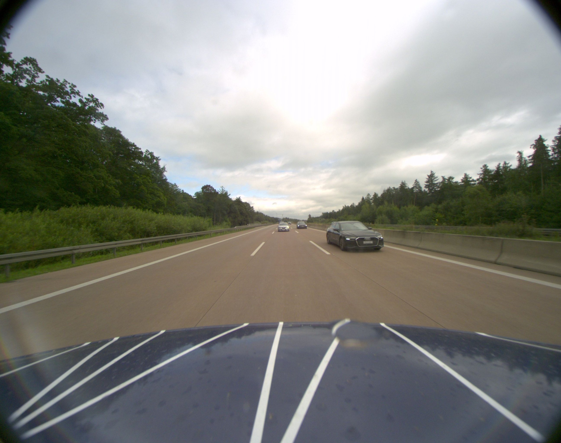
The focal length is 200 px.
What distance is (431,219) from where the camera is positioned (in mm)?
53644

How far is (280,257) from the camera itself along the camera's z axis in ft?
30.5

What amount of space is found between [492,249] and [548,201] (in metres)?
45.2

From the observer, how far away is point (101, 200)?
31.7 meters

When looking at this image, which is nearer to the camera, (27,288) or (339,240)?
(27,288)

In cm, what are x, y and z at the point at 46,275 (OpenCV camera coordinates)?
(-838, 183, 703)

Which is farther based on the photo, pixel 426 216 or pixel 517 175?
pixel 517 175

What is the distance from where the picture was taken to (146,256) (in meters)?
10.9

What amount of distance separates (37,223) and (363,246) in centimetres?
1917

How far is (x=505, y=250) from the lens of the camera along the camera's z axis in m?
5.98

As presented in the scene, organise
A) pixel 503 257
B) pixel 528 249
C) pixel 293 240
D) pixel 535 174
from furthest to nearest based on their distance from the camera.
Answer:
pixel 535 174 → pixel 293 240 → pixel 503 257 → pixel 528 249

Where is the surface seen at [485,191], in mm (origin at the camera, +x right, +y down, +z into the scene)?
(41626, -6602, 40148)

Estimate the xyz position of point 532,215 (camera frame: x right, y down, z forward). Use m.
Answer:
(42.65, -1.34, 33.52)

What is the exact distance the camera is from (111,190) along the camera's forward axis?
31659 mm

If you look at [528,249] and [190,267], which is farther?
[190,267]

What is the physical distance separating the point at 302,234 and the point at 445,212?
51.7 meters

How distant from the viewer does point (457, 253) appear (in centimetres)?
755

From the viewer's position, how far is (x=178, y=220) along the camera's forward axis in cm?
2300

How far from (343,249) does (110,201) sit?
1543 inches

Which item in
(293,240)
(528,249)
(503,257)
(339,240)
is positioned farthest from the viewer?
(293,240)

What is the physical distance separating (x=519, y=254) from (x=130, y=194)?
50.5 metres

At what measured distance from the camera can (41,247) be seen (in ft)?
31.8

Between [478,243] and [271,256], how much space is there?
7.85 m
